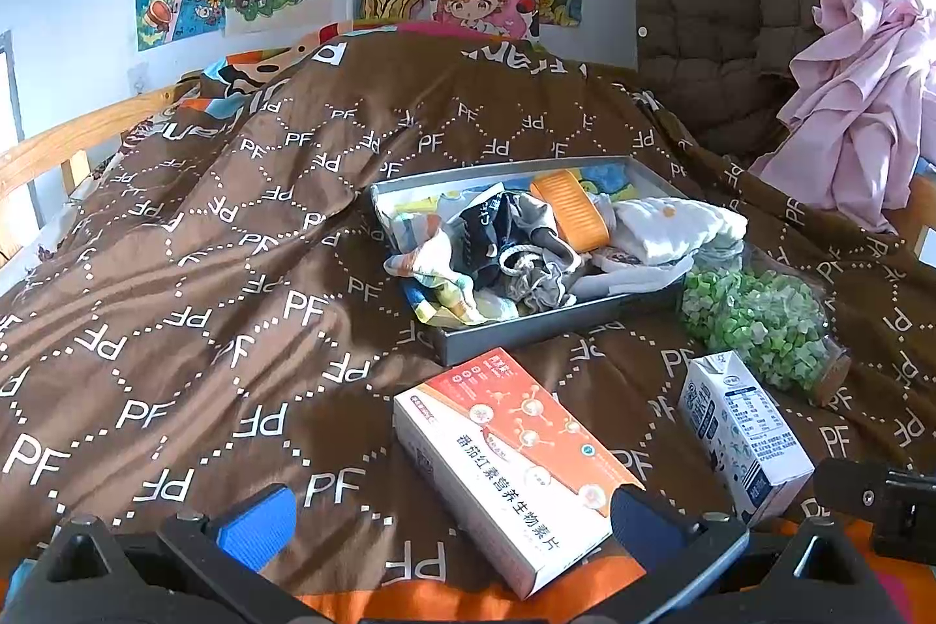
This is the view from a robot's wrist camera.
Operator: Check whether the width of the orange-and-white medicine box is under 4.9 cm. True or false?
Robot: False
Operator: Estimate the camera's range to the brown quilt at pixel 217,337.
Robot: 33.4 cm
